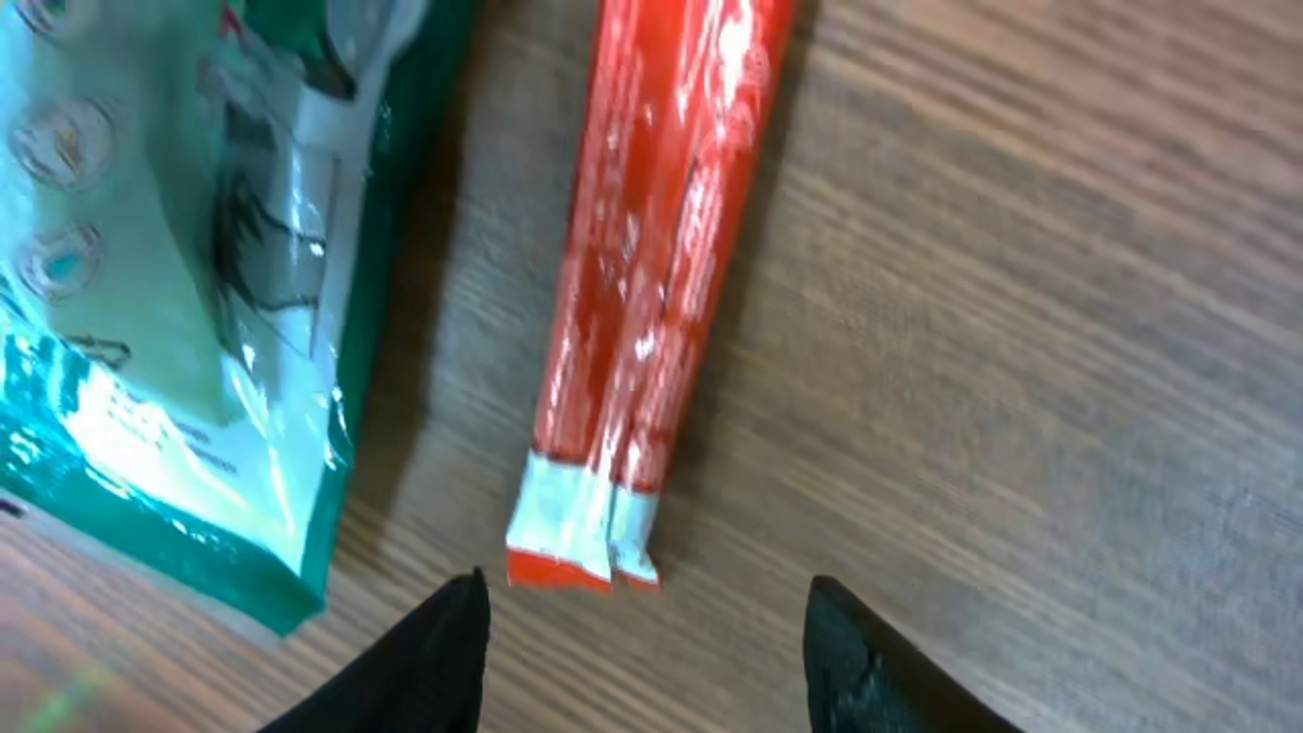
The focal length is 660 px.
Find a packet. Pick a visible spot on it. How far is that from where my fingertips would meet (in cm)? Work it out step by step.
Where the fingertips would meet: pixel (643, 607), depth ≈ 9.5 cm
Packet: pixel (689, 58), depth ≈ 9.7 cm
Ahead = object depth − fingertip depth = 9.7 − 9.5 = 0.2 cm
Right of the fingertips ≈ 0.7 cm
Down from the fingertips ≈ -8.0 cm
Distance = √(ahead² + right² + down²) = √(0.2² + 0.7² + (-8.0)²) = 8.0 cm
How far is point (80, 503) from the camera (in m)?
0.156
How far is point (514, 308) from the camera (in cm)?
12.8
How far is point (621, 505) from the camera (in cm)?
11.8
